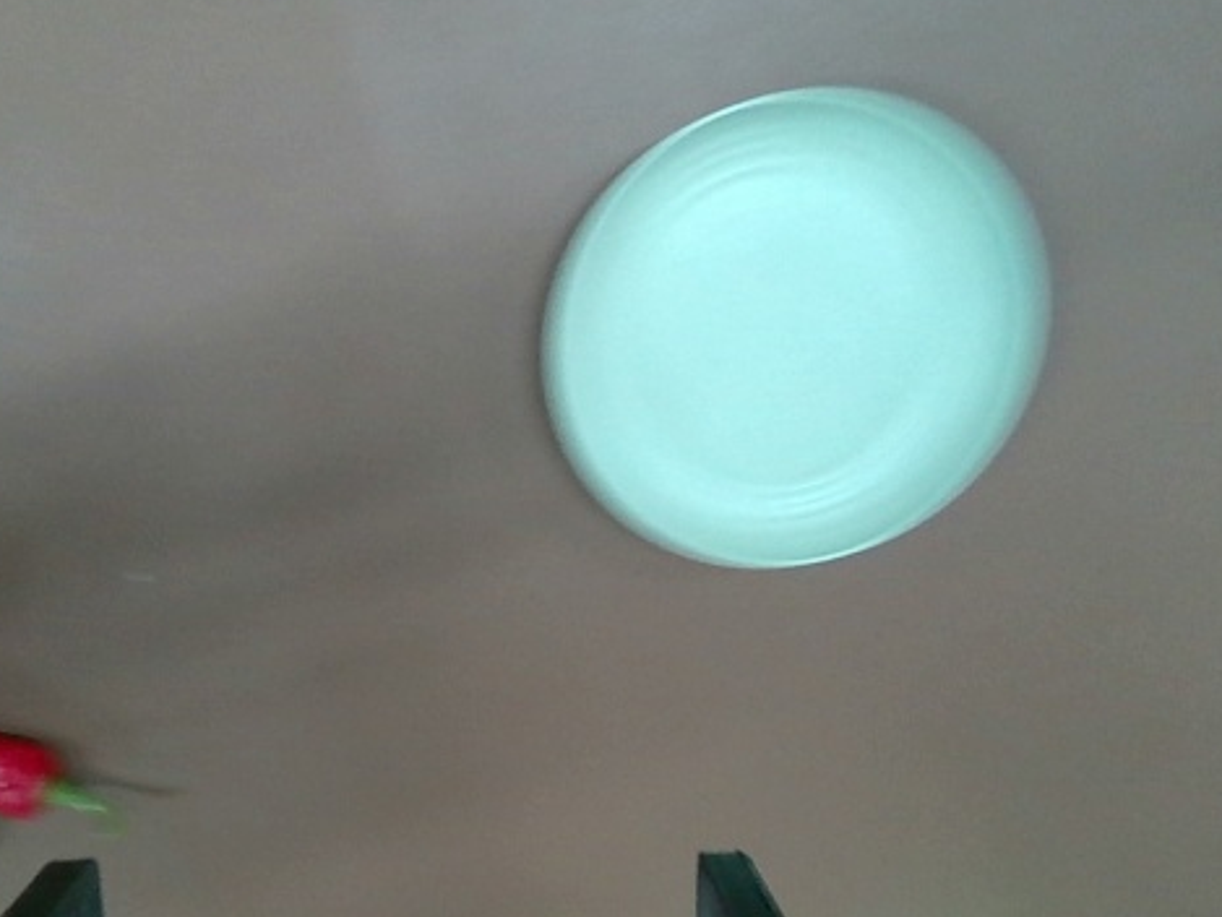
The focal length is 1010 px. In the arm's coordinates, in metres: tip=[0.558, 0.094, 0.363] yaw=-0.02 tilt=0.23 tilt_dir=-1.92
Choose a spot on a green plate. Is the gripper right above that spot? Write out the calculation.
Green plate: pixel (803, 321)
Where the gripper would land: (492, 382)
Gap right in the picture ~ 0.150 m
Gap up in the picture ~ 0.031 m
Picture right, in the arm's axes = (cos(yaw), sin(yaw)) = (cos(-0.02), sin(-0.02)) = (1.000, -0.020)
Picture up, in the arm's axes = (-sin(yaw), cos(yaw)) = (0.020, 1.000)
Move = gap right * picture right + gap up * picture up = 0.150 * (1.000, -0.020) + 0.031 * (0.020, 1.000) = (0.151, 0.028) m
New position = tip + move = (0.558, 0.094) + (0.151, 0.028) = (0.709, 0.122) m
Length of the move = sqrt(0.151**2 + 0.028**2) = 0.154 m
Lined up (within 0.02 m)? 0.154 >= 0.02, so no
